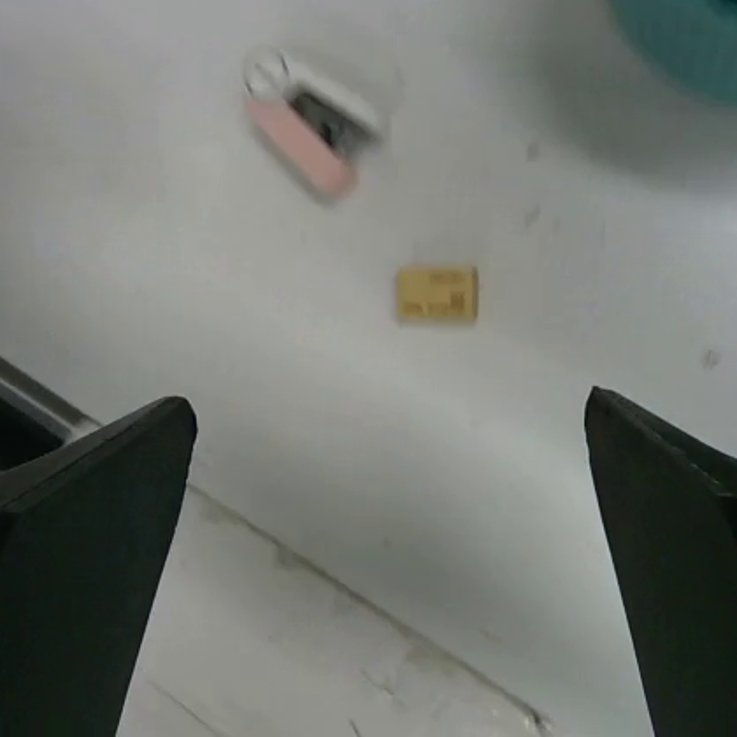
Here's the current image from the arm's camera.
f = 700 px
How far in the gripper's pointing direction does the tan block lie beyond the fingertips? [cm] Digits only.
11.3
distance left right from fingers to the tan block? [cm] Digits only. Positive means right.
1.6
